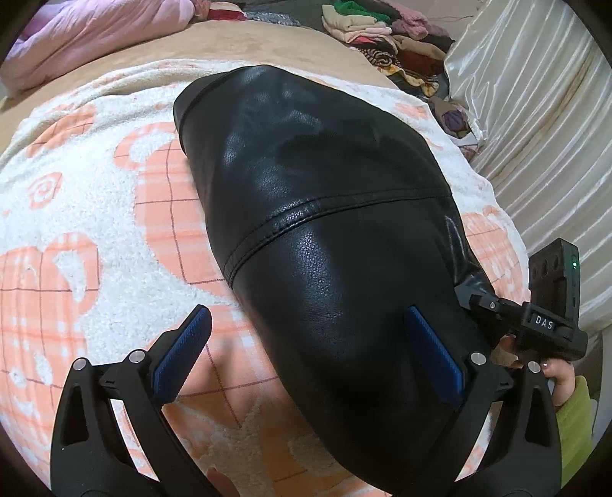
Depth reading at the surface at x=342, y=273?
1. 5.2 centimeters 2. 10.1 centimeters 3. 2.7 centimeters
2
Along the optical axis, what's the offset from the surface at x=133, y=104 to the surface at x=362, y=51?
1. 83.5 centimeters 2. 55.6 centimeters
1
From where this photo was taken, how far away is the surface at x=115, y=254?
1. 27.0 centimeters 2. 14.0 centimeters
2
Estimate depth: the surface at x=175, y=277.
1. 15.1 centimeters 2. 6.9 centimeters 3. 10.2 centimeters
1
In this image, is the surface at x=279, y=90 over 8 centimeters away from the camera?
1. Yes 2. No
1
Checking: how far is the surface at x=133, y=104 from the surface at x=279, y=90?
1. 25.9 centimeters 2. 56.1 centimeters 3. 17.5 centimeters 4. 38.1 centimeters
1
